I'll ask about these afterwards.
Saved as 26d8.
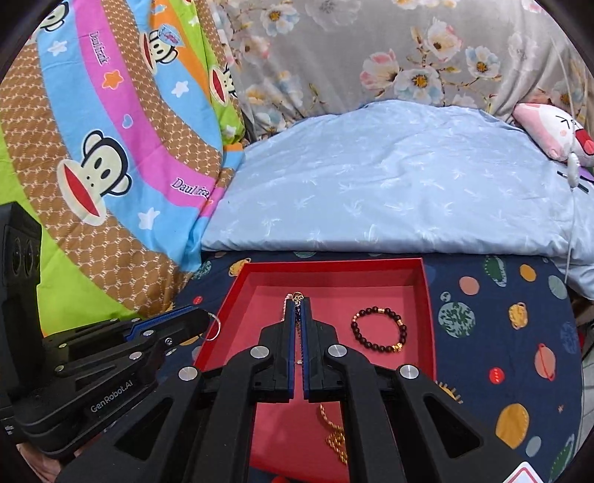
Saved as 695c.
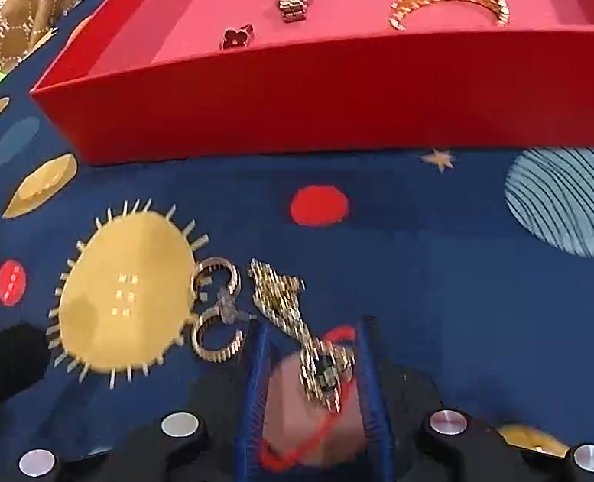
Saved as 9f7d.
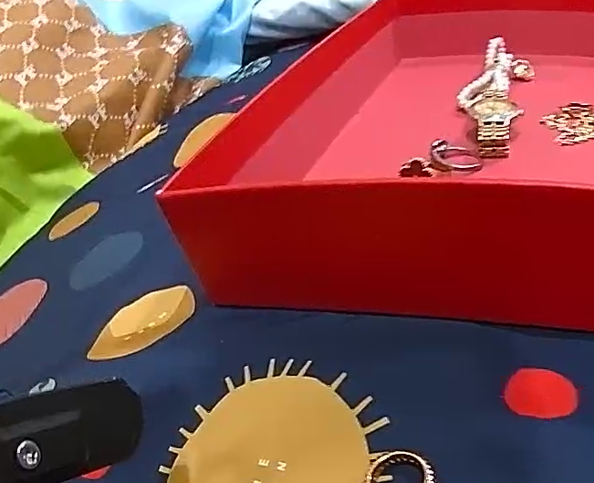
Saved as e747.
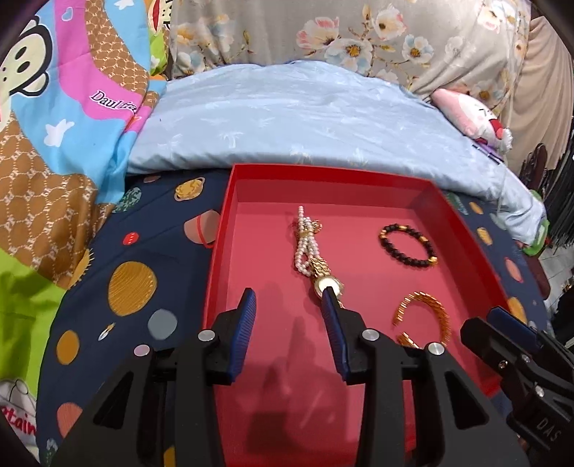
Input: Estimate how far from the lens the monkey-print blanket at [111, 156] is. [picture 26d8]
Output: 36.9 centimeters
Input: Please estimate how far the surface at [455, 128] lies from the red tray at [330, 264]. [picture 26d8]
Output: 74.3 centimeters
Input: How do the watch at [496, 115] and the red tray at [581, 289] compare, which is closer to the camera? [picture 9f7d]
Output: The red tray
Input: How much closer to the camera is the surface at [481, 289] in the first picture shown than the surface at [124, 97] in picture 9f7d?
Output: 17.8 centimeters
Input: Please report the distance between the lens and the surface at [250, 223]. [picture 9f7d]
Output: 16.7 centimeters
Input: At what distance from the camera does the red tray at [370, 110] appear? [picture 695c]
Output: 14.9 centimeters
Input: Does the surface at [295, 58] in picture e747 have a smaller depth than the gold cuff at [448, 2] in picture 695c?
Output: No
